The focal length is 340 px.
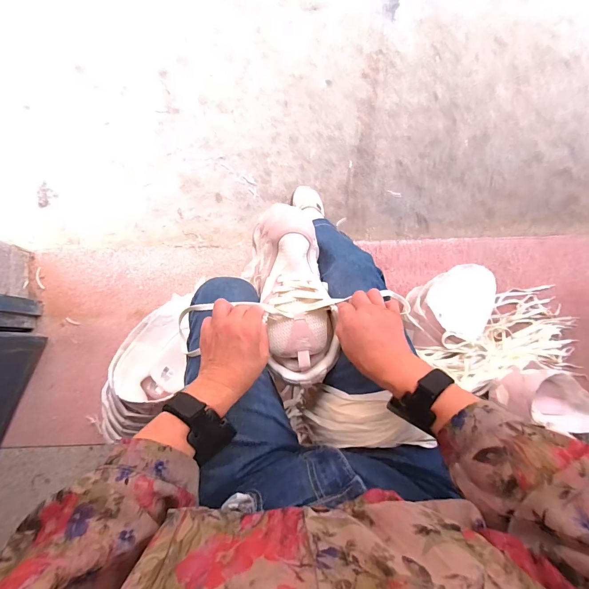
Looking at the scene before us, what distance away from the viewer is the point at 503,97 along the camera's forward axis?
1.045 meters

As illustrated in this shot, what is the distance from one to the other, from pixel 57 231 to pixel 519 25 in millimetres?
1612

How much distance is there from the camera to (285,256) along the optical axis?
1.522ft

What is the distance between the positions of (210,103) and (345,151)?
1.459 feet

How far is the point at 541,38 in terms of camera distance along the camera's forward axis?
112.1cm

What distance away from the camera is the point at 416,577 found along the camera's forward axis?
0.180 m

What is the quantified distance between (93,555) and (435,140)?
1.158 meters

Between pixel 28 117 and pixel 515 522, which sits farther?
pixel 28 117

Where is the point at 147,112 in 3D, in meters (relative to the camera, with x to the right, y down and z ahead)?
(-0.450, -0.557, 1.030)

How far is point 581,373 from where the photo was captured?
0.903 m

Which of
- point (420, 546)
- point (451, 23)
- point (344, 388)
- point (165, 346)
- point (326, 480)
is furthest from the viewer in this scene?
point (451, 23)

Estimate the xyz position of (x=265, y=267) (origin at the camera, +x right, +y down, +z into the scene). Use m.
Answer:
(-0.044, -0.041, 0.509)

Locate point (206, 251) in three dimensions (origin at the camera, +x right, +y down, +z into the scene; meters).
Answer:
(-0.240, -0.118, 0.922)

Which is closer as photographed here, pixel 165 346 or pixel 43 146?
pixel 165 346

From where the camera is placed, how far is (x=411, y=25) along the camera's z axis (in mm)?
1130

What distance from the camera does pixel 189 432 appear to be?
314mm

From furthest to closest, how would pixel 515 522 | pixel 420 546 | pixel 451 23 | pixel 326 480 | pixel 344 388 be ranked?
1. pixel 451 23
2. pixel 344 388
3. pixel 326 480
4. pixel 515 522
5. pixel 420 546

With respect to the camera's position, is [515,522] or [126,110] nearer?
[515,522]

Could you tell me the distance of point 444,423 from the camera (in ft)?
1.049

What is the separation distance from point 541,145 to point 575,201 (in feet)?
0.658

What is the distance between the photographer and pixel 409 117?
104.7 centimetres

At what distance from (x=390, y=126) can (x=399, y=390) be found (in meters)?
0.951

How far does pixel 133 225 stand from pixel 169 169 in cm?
19.5
